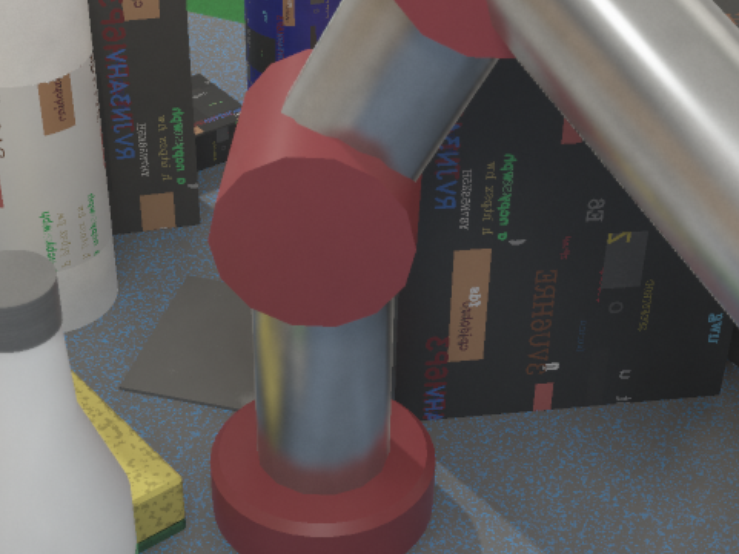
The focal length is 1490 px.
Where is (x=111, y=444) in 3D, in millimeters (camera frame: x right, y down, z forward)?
(-118, 77, 683)

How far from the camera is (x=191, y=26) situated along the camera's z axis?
1.099 metres

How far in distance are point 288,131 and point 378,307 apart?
0.253ft

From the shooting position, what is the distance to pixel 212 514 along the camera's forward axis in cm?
69.2

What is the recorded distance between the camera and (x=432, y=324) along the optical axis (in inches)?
28.02

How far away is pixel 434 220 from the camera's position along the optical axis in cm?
67.6

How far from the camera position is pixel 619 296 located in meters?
0.719

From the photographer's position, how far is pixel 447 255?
689 mm

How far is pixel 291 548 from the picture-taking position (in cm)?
64.5

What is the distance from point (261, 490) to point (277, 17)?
15.22 inches

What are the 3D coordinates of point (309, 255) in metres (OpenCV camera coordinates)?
(-0.023, -0.008, 0.564)

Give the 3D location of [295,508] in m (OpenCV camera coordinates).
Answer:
(-0.032, 0.101, 0.647)

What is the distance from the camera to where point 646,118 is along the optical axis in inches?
17.88

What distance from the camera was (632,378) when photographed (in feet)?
2.463
